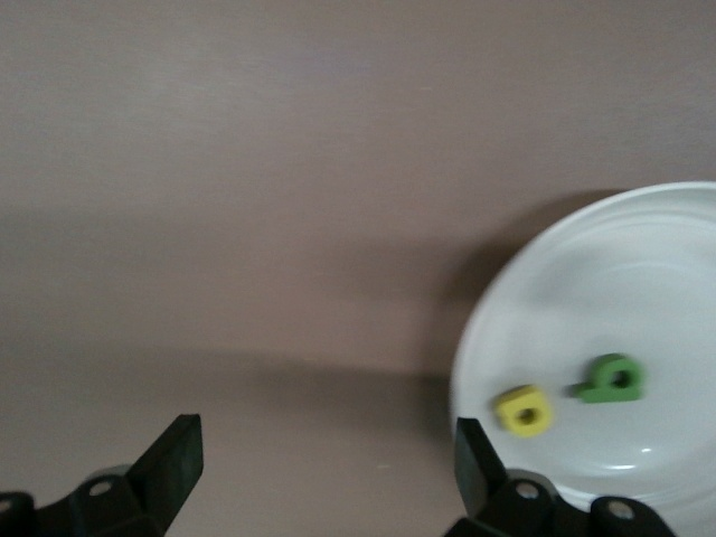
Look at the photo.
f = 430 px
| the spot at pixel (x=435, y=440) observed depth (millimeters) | 243 |
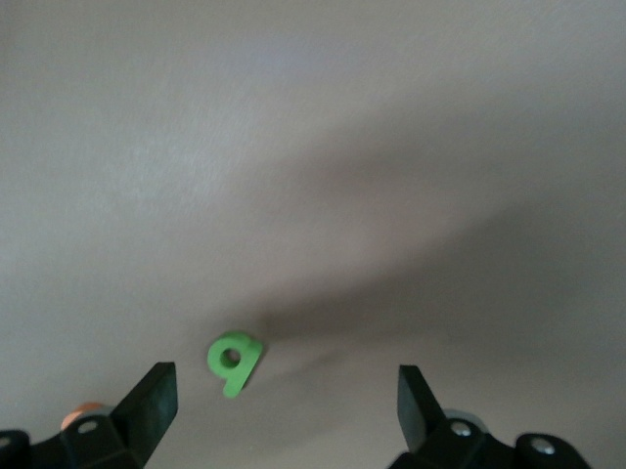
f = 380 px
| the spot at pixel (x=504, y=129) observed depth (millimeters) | 171 |
